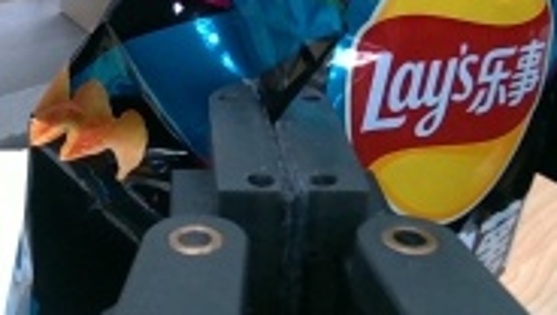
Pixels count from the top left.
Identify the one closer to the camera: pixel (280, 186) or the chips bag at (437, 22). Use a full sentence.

For pixel (280, 186) versus the chips bag at (437, 22), closer to the camera is pixel (280, 186).

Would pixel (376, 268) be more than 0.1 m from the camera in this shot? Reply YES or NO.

NO.

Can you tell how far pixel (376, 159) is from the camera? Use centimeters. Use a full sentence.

Pixel (376, 159) sits 13.1 cm from the camera.

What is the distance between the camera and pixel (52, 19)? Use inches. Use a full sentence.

Along the camera's viewing axis, pixel (52, 19) is 84.8 in out.

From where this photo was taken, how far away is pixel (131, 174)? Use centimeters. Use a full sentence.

Looking through the camera, pixel (131, 174) is about 13.3 cm away.

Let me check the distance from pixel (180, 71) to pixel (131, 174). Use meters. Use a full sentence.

The estimated distance from pixel (131, 174) to pixel (180, 71) is 0.023 m.

